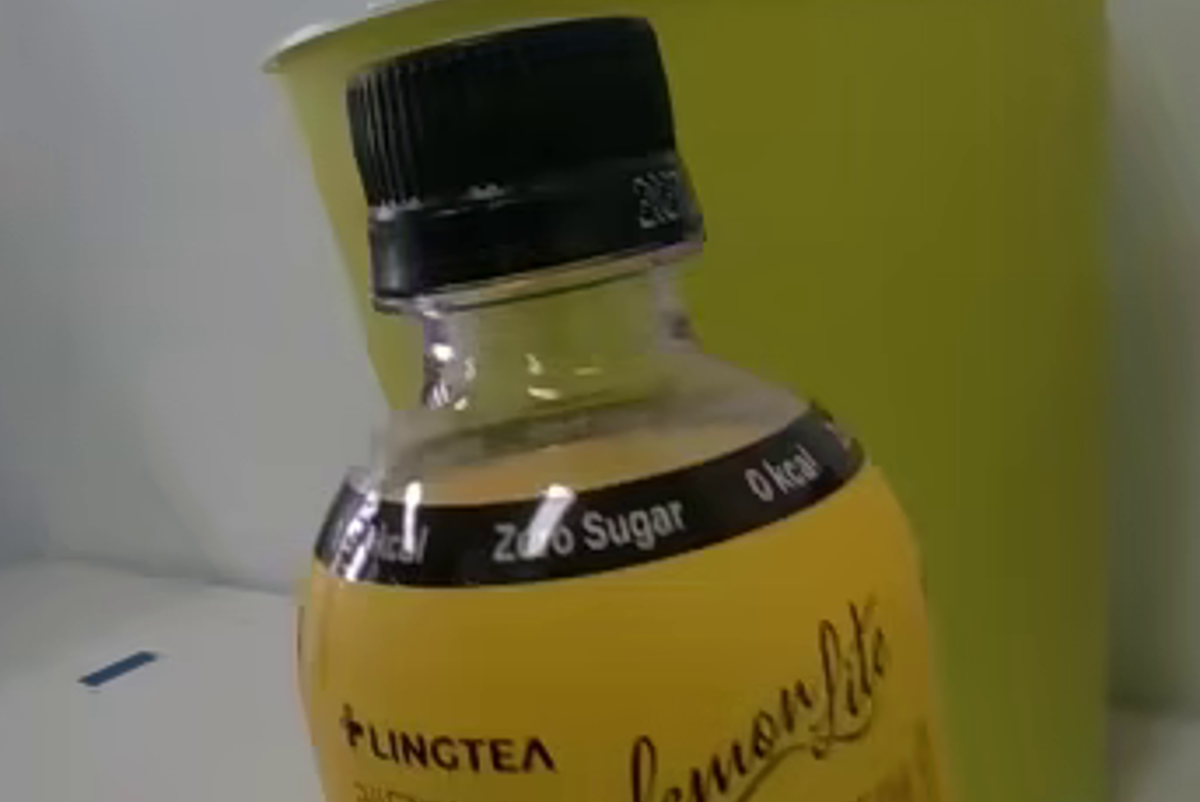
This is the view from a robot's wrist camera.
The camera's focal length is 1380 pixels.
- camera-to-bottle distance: 0.111 meters
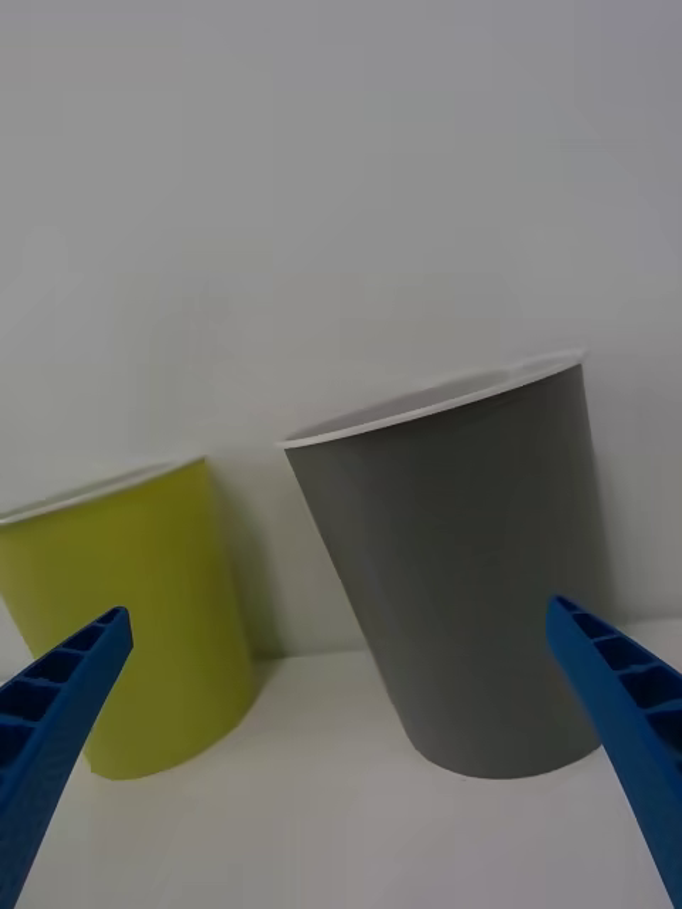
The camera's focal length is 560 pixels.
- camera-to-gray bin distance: 0.304 meters
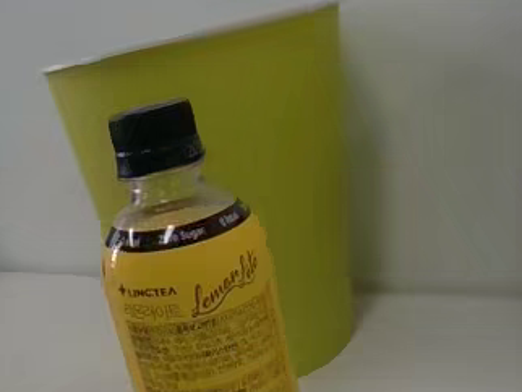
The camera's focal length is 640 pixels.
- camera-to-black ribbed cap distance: 0.212 meters
